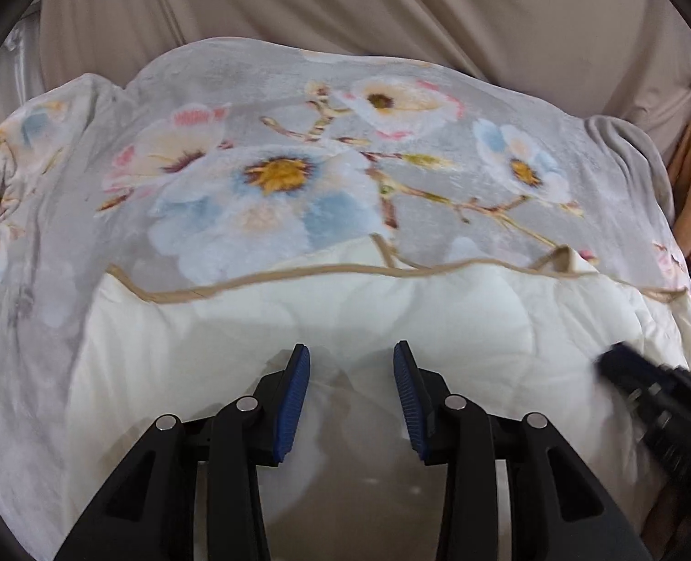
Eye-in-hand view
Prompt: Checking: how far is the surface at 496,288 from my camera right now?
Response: About 14.7 centimetres

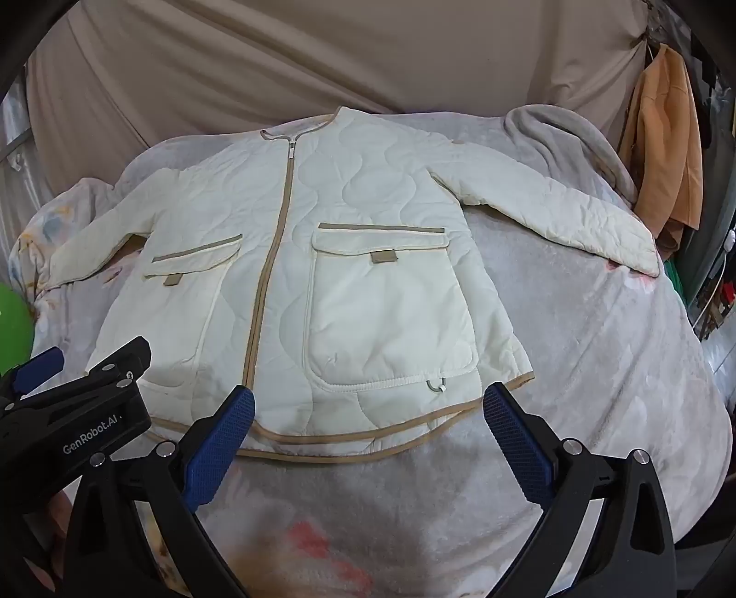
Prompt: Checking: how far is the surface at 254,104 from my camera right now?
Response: About 48.3 centimetres

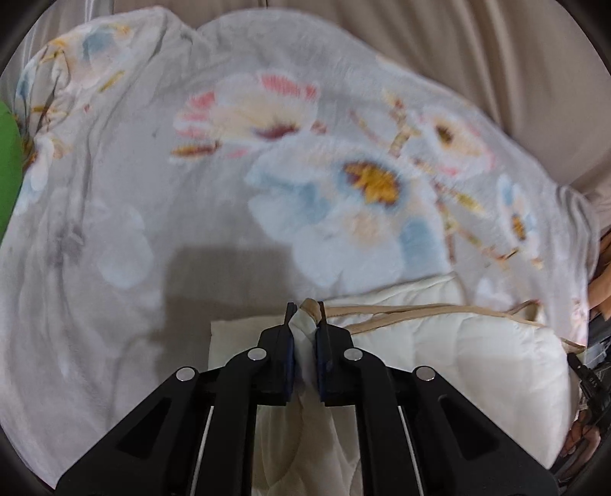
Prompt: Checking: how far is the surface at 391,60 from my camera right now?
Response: About 35.7 centimetres

